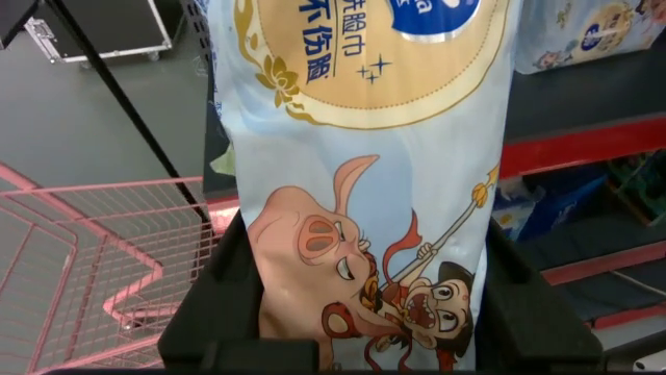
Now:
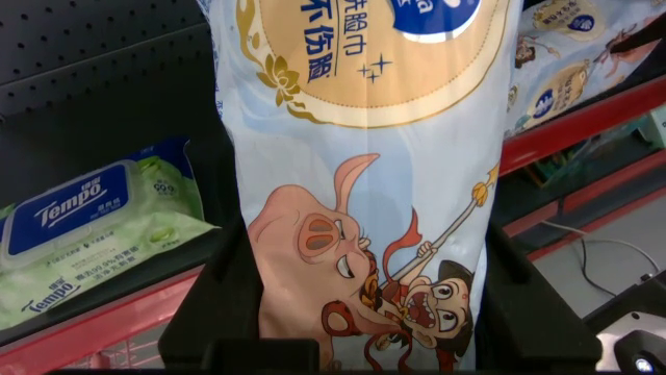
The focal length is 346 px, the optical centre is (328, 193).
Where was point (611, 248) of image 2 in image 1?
out of view
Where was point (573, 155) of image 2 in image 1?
out of view
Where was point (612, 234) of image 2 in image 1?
out of view
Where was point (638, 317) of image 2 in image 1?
out of view
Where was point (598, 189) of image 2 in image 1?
out of view
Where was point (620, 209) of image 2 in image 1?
out of view
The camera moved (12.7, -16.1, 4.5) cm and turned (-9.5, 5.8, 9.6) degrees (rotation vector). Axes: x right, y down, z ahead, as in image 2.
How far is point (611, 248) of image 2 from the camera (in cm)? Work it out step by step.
Same point in image 1: out of view, so can't triangulate
Depth by eye ≈ 116.6 cm
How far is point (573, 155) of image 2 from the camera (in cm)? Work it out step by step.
Same point in image 1: out of view, so can't triangulate
Depth by eye ≈ 68.3 cm
